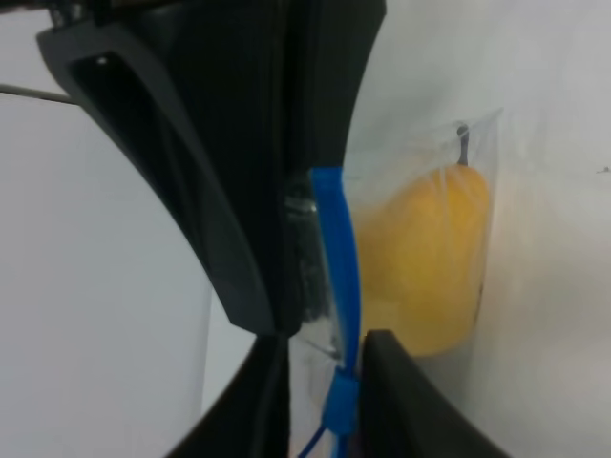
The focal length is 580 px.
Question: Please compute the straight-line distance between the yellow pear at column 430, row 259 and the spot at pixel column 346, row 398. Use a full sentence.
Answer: A straight line from the yellow pear at column 430, row 259 to the spot at pixel column 346, row 398 would be 143 mm long.

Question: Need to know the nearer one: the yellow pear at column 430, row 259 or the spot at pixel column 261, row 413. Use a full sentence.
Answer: Between the yellow pear at column 430, row 259 and the spot at pixel column 261, row 413, the one that comes first in depth is the spot at pixel column 261, row 413.

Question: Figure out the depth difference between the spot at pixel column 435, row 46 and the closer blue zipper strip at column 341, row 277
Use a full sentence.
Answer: Seen from the camera, the spot at pixel column 435, row 46 lies further off than the blue zipper strip at column 341, row 277 by about 216 mm.

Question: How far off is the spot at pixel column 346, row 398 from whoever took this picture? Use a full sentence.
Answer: The camera is separated from the spot at pixel column 346, row 398 by 116 mm.

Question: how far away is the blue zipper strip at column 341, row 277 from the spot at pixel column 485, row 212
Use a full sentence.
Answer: The Euclidean distance from the spot at pixel column 485, row 212 to the blue zipper strip at column 341, row 277 measures 176 mm.

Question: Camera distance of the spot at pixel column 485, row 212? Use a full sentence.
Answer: From where the picture was taken, the spot at pixel column 485, row 212 is about 271 mm away.

